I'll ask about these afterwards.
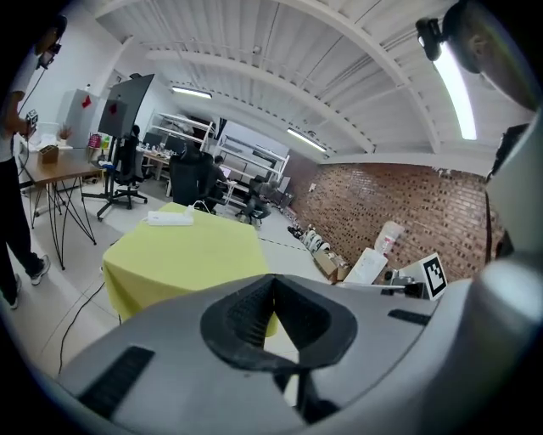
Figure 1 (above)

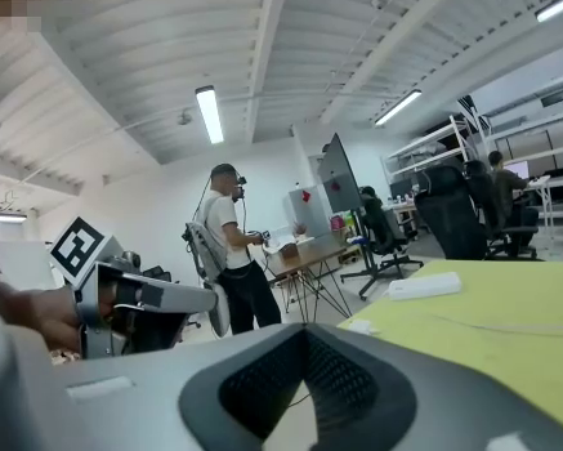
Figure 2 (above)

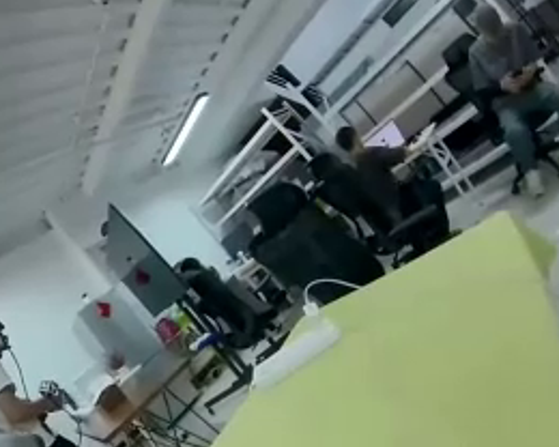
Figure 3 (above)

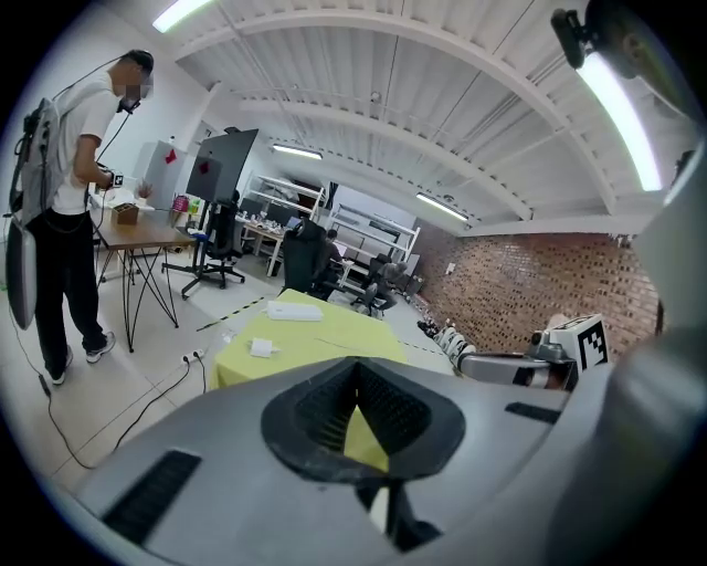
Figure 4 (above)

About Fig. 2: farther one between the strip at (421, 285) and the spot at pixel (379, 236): The spot at pixel (379, 236)
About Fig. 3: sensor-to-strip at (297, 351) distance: 0.70 meters
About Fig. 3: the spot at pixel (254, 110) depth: 5.41 meters
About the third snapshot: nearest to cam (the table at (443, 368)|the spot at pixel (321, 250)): The table at (443, 368)
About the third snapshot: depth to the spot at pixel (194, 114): 3.63 meters
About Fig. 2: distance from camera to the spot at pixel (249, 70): 1.94 meters
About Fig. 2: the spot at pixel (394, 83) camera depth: 2.62 meters
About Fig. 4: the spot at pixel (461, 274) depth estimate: 3.49 meters
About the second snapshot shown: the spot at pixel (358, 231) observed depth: 2.30 meters
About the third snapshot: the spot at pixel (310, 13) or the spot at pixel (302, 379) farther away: The spot at pixel (310, 13)
